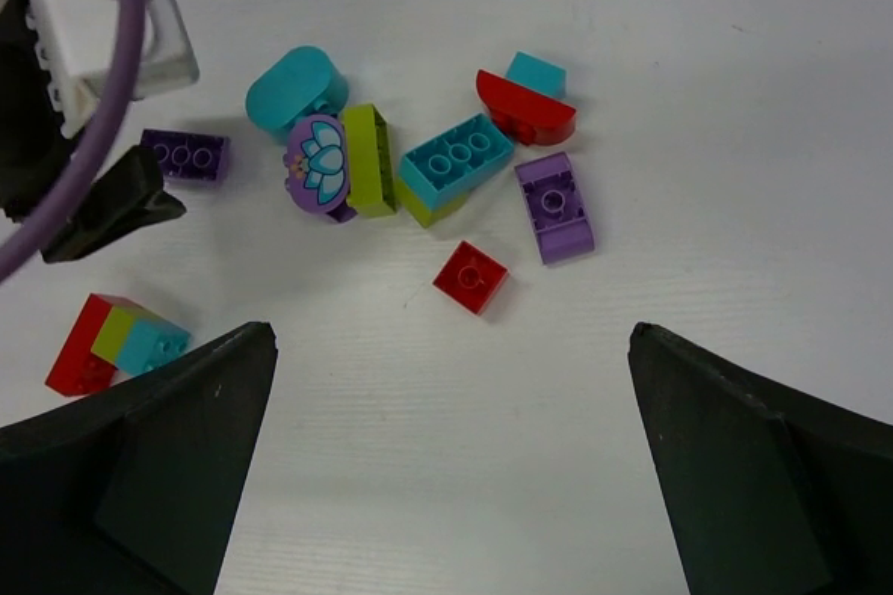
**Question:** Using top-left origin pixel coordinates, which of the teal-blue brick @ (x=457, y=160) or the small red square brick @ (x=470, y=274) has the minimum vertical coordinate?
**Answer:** the teal-blue brick

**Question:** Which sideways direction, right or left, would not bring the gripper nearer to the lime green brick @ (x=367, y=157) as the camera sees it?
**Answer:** right

